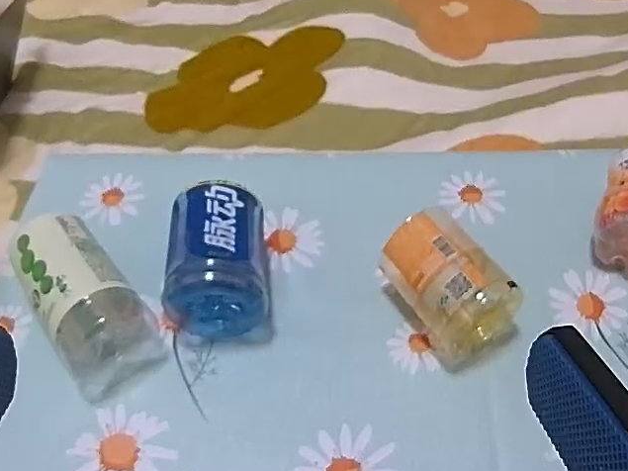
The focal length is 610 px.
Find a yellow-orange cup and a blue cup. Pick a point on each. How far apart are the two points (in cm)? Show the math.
Yellow-orange cup: at (453, 290), depth ≈ 34.0 cm
Blue cup: at (218, 260), depth ≈ 36.0 cm
Offset in the image plane ≈ 13.9 cm
Depth offset = 36.0 - 34.0 = 2.0 cm
Straight-line distance = √(offset in the image plane² + depth offset²) = √(13.9² + 2.0²) = 14.0 cm
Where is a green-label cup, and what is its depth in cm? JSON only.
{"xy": [77, 289], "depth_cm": 34.7}
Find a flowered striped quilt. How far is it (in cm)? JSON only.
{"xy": [260, 23], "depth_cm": 101.6}
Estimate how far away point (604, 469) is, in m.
0.077
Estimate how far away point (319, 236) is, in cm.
44.8
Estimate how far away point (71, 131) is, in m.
0.856
